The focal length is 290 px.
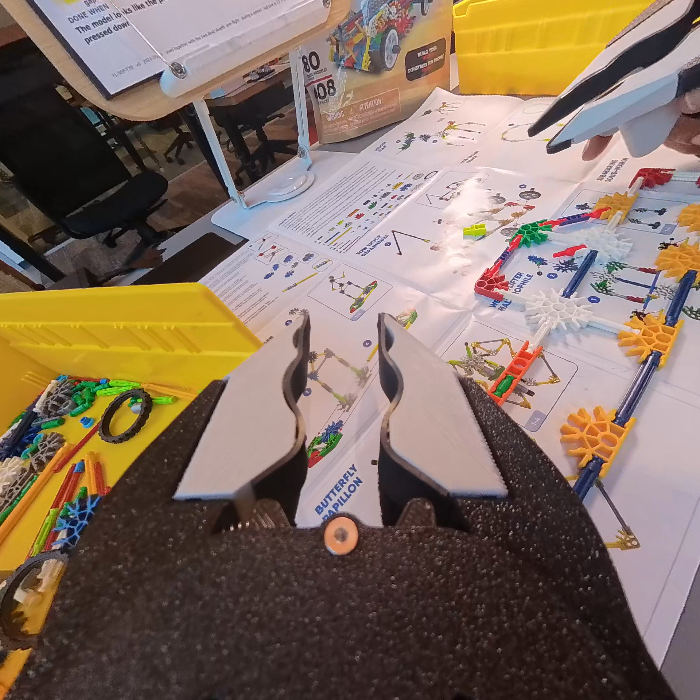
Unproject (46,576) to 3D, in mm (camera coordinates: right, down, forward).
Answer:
(-180, 134, 174)

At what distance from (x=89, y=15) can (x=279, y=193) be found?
22.2cm

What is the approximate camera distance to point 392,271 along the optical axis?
273 millimetres

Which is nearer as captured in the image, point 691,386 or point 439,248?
point 691,386

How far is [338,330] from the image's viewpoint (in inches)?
9.68

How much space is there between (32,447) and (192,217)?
8.526 ft

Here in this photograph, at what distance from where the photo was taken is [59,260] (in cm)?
252.1

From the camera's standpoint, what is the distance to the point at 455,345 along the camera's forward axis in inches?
8.21

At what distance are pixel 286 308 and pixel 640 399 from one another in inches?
10.11

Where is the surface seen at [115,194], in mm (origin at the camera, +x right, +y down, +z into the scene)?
(-1252, -832, 1568)

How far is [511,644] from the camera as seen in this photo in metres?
0.04

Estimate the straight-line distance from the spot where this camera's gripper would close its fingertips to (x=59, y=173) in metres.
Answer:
2.24

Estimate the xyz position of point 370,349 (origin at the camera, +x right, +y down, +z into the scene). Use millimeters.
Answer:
(16, 0, 226)

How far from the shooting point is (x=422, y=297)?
24.4 cm

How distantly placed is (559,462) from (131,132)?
5119 mm

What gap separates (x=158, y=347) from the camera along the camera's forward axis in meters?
0.21

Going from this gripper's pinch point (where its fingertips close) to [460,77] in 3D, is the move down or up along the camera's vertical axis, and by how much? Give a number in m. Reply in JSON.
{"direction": "up", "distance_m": 0.430}

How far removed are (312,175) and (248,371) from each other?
43.2cm

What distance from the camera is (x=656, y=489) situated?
135 mm

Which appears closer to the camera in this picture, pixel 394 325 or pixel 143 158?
pixel 394 325

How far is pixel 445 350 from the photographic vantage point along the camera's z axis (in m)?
0.21

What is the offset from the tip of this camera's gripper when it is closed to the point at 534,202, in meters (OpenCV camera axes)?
(0.175, -0.125, 0.126)

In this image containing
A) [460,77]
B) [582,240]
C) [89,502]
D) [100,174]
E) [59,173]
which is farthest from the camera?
[100,174]

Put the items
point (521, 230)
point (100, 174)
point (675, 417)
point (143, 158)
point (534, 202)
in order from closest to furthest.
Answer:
point (675, 417) → point (521, 230) → point (534, 202) → point (100, 174) → point (143, 158)

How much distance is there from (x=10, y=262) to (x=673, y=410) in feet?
13.19

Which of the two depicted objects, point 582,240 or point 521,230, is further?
point 521,230

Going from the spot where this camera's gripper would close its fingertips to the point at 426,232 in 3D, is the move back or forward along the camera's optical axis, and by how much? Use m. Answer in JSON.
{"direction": "forward", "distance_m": 0.142}
